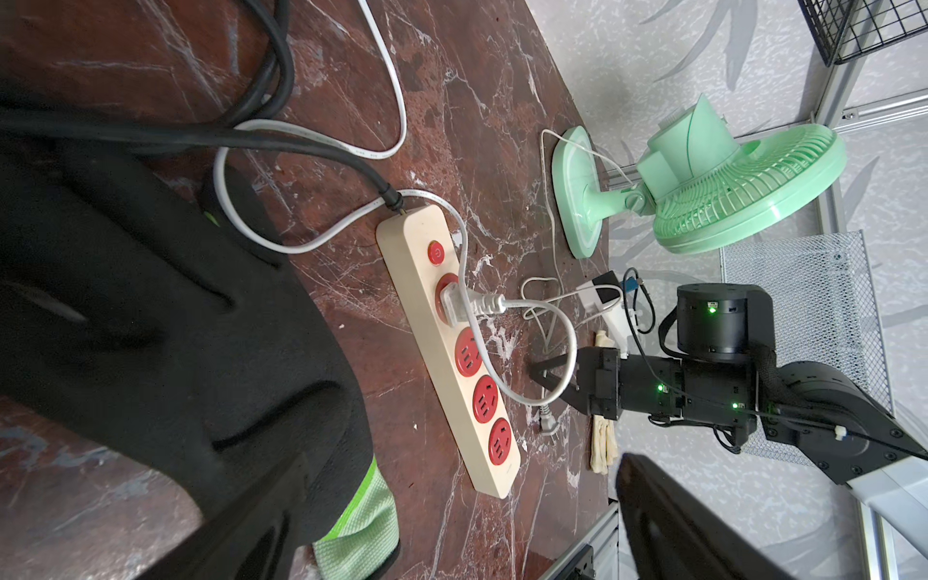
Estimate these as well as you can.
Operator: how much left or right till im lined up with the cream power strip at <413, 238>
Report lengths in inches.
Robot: Best guess: 1.3 inches to the left.
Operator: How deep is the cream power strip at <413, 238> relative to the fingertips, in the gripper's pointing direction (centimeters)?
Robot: Something like 14.7 centimeters.
